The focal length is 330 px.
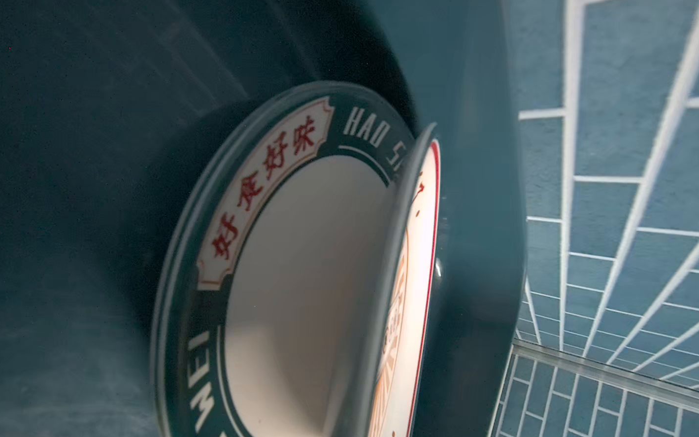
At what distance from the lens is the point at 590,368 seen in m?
0.757

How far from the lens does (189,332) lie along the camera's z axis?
0.296 ft

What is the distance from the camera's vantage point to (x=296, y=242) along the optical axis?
0.434 feet

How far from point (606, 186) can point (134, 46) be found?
276mm

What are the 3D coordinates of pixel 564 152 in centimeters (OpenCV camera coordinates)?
(13.4, -3.6, 22.7)

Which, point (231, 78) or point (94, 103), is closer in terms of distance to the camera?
point (94, 103)

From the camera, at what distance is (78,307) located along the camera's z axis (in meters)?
0.084

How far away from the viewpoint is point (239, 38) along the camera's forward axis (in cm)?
11.7

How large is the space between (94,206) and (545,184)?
0.906ft

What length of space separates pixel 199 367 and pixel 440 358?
0.222 metres

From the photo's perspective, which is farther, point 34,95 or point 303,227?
point 303,227

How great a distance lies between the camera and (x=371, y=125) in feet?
0.492

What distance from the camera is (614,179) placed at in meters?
0.233

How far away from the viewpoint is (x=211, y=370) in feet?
0.327

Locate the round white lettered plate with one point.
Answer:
(299, 276)

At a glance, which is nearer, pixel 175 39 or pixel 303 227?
pixel 175 39

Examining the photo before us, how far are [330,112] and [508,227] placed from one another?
0.155 m

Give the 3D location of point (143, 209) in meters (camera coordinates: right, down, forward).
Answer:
(-0.063, -0.002, 0.097)
